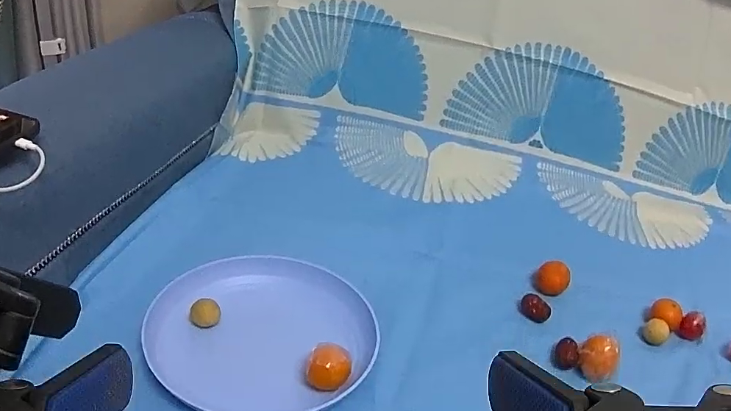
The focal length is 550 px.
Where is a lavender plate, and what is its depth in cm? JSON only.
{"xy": [169, 341], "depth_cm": 45.5}
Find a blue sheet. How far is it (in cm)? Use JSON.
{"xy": [426, 260], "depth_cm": 58.4}
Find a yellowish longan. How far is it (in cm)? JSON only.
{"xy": [204, 313], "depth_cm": 47.3}
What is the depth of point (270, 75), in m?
0.811
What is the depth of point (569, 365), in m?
0.441
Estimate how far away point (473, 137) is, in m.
0.771
